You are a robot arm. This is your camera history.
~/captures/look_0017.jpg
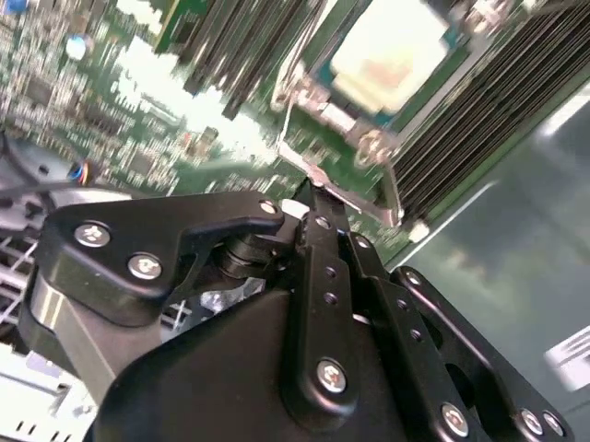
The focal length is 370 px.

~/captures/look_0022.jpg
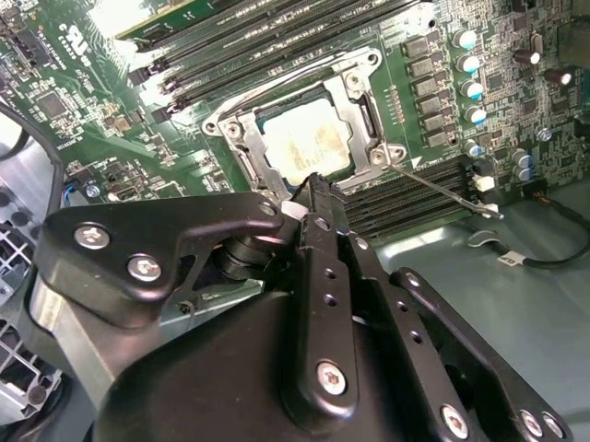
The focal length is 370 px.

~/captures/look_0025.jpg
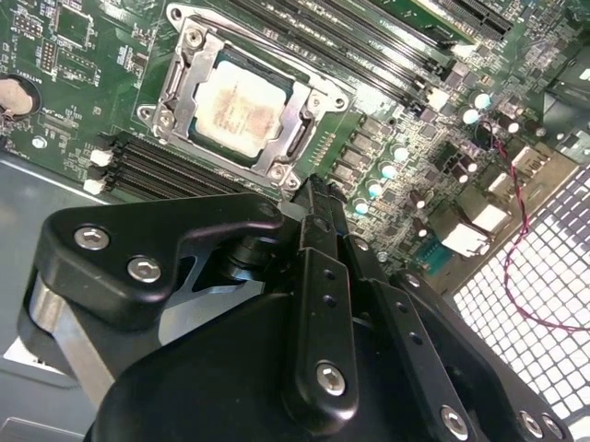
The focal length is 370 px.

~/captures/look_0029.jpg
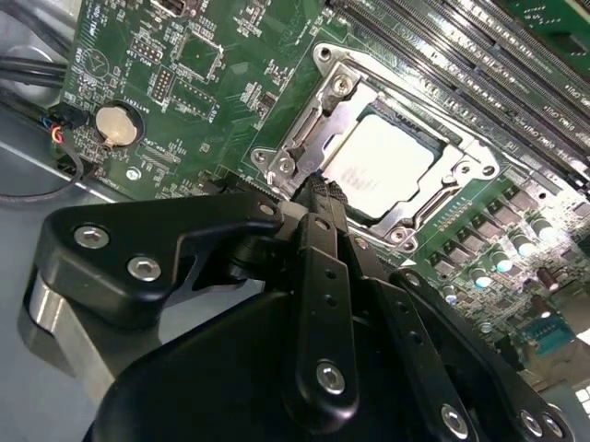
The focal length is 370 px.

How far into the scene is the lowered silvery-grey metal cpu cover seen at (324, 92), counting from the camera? Approx. 15.5 cm
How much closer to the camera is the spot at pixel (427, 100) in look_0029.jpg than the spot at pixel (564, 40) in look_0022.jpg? 2.4 cm
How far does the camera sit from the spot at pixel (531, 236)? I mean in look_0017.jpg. Approx. 16.8 cm
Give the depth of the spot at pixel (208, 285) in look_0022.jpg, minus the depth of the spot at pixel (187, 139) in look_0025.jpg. -10.6 cm
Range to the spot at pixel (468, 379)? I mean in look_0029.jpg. Approx. 9.1 cm
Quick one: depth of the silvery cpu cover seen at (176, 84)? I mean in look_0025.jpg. Approx. 19.2 cm
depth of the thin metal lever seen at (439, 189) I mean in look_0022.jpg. Approx. 22.5 cm
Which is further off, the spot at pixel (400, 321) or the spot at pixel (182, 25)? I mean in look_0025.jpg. The spot at pixel (182, 25)
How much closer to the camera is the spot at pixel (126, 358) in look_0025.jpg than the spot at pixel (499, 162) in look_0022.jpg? 15.5 cm
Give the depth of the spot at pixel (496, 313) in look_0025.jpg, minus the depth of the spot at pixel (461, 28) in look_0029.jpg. 5.4 cm
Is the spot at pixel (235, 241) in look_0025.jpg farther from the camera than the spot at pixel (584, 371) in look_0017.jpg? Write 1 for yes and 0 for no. 0
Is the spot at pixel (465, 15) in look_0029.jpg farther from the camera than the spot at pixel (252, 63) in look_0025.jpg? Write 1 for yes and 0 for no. 0
